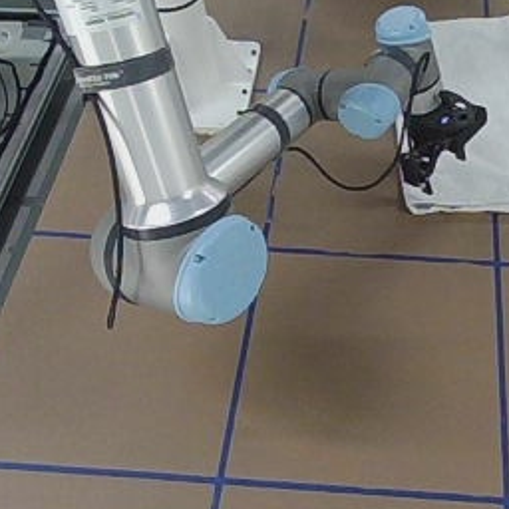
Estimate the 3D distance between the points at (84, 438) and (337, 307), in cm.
42.3
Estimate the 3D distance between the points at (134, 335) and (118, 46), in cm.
60.1
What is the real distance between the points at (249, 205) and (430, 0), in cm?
70.5
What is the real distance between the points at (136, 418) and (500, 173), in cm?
73.8
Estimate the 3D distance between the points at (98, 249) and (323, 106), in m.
0.399
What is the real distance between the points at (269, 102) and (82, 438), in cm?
55.1
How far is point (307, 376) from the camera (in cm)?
111.6
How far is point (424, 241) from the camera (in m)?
1.263
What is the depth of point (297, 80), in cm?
106.9
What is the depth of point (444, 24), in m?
1.582
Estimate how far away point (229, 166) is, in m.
0.953
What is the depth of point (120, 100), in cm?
67.7
